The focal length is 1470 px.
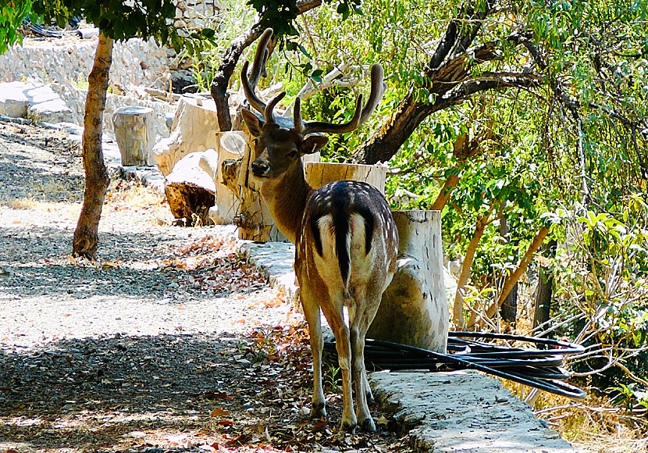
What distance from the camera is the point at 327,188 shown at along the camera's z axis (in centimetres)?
816

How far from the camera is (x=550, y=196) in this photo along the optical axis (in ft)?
55.4

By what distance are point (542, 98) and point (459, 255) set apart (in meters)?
11.4

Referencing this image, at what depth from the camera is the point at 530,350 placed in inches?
421

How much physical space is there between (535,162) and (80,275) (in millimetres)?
5218

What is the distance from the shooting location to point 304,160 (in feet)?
55.2

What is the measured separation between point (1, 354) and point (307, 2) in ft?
20.5

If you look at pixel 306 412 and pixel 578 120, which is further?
pixel 578 120

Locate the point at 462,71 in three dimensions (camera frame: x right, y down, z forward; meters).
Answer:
(1.52, -1.70, 16.09)

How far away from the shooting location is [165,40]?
11.3 metres

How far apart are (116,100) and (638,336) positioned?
26431 millimetres

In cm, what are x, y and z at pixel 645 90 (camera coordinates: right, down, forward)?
(259, -109, 1184)

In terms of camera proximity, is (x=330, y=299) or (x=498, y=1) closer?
(x=330, y=299)

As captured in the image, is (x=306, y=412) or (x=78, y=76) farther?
(x=78, y=76)

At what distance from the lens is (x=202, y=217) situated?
71.4ft

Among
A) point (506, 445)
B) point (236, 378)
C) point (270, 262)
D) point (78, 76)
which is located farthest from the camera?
point (78, 76)

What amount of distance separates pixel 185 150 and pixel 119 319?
997 centimetres

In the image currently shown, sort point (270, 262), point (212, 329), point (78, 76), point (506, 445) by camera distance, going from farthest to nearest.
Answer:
point (78, 76) → point (270, 262) → point (212, 329) → point (506, 445)

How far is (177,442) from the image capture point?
7.51 m

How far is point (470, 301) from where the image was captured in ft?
60.1

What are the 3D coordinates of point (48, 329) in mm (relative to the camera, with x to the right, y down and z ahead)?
(-2279, 854, 12133)

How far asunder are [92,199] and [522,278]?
53.4 feet

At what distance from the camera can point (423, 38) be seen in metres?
16.3
